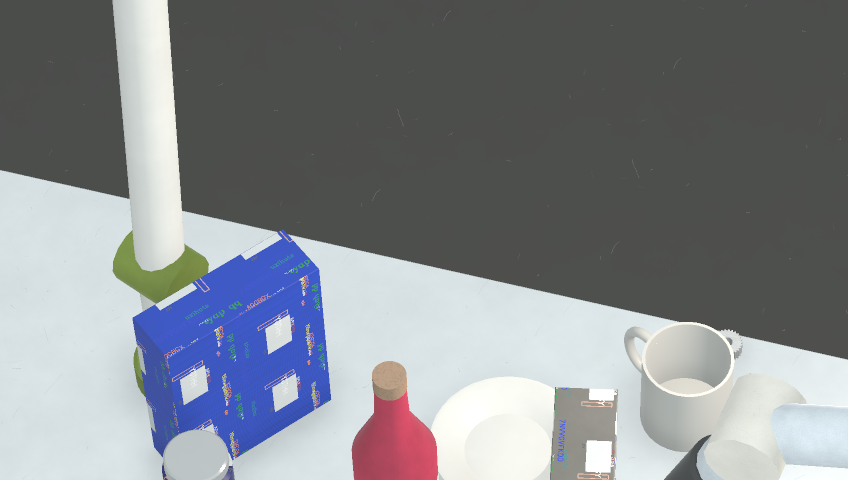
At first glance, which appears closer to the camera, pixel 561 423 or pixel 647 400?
pixel 561 423

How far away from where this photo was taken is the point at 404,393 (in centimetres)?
290.8

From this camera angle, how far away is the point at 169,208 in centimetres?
304.4

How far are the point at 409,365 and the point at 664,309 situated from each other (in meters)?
1.007

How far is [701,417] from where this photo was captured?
3.159 metres

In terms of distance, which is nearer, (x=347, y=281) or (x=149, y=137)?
(x=149, y=137)

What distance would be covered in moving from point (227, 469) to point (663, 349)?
0.443m

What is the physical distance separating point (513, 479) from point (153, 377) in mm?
359

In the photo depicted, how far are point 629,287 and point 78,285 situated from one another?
42.86 inches

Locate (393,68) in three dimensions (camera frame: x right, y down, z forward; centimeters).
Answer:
(-4.1, -22.9, 448.6)

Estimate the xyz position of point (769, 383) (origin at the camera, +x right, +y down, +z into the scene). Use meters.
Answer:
(0.259, 0.107, 2.518)

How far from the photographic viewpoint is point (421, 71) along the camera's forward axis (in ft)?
14.702

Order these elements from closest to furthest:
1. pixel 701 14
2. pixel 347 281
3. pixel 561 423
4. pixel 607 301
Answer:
1. pixel 561 423
2. pixel 347 281
3. pixel 607 301
4. pixel 701 14

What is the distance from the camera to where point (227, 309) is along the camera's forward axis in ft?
10.037

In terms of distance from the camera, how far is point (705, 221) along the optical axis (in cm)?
431.3

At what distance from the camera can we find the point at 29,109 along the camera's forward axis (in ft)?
14.639

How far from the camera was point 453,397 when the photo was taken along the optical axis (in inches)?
127.00

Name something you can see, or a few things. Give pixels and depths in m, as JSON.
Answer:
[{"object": "box", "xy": [237, 349], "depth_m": 3.090}, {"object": "mug", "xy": [681, 381], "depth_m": 3.248}]
